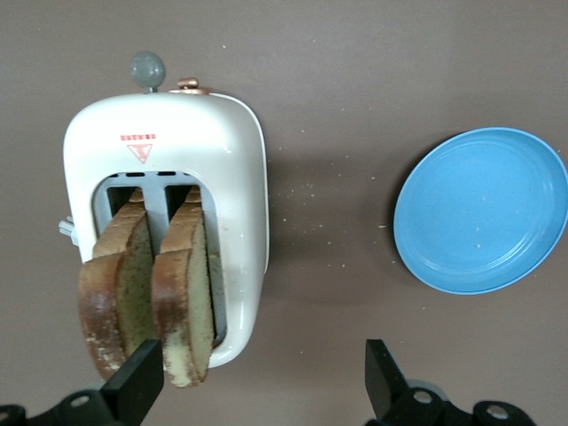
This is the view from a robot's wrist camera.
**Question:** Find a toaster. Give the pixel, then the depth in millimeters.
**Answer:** [226, 177], 234 millimetres

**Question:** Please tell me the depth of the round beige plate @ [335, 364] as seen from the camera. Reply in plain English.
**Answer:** This image doesn't seem to have a round beige plate in it.

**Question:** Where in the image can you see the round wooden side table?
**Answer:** I don't see any round wooden side table in this image.

